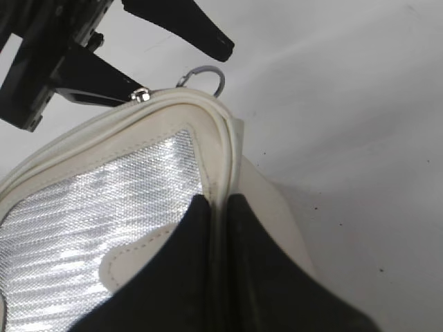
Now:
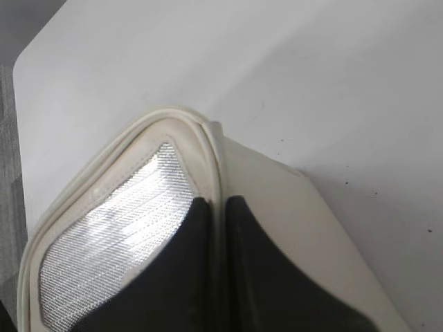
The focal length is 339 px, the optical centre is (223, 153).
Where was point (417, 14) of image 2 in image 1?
[427, 78]
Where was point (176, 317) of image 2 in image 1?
on the gripper
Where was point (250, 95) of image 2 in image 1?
[251, 103]
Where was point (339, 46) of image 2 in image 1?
[349, 85]
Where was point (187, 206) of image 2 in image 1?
[191, 199]
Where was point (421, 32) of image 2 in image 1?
[426, 96]
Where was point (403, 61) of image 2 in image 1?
[404, 117]
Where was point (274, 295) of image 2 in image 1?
on the gripper
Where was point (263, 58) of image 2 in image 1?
[274, 72]
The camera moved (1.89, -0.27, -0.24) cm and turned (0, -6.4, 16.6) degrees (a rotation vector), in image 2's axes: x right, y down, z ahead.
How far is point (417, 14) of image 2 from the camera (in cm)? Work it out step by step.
In image 1: (427, 78)
Lens distortion: small
Without the rotation = (427, 78) rotated by (0, 6.4, -16.6) degrees = (449, 8)
Parallax in x = 449 - 417 = 32 px
Pixels from centre = 449 - 223 = 226 px
Depth = (focal length × move right - pixels from centre × move ahead) / parallax = (339 × 1.89 - 226 × (-0.24)) / 32 = (640.71 - (-54.24)) / 32 = 694.95 / 32 = 21.7 cm
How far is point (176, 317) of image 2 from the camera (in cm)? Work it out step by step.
In image 1: it moves with the camera, so can't triangulate
Depth by eye ≈ 5.8 cm
